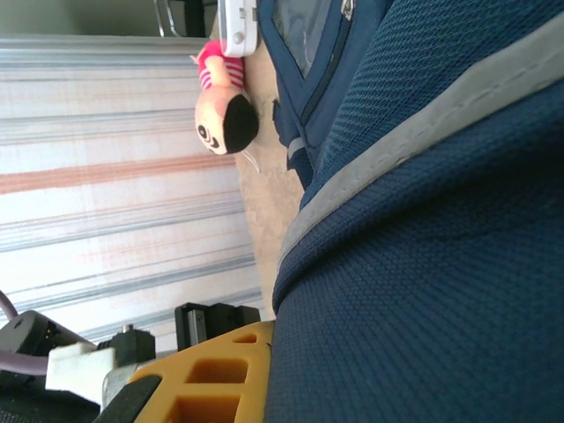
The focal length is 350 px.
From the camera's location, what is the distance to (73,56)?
64.8cm

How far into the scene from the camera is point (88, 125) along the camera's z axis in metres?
0.652

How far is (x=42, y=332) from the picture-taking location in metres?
0.209

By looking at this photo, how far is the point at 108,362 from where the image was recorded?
0.580 feet

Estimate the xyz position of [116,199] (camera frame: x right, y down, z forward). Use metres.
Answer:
(-0.317, -0.021, 0.652)

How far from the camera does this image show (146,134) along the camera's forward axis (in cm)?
68.8

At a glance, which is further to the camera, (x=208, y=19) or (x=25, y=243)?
(x=208, y=19)

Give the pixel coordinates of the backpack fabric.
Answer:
(423, 264)

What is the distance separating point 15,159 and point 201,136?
1.166 feet

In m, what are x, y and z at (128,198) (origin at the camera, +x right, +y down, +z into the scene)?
(-0.298, -0.023, 0.658)

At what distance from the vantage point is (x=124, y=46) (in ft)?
2.158

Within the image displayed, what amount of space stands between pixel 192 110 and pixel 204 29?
2.327 metres

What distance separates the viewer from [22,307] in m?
0.584

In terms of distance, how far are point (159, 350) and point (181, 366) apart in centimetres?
65.0

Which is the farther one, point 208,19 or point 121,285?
point 208,19

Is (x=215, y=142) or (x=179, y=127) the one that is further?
(x=179, y=127)

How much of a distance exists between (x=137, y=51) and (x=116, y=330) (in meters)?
0.532

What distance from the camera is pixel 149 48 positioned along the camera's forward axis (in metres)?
0.669
